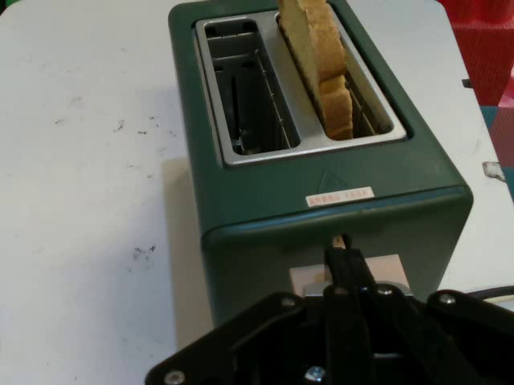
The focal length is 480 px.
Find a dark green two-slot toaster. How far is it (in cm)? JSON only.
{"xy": [321, 200], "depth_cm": 21.8}
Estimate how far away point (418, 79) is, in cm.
54.1
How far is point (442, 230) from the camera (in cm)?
23.4
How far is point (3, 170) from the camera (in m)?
0.475
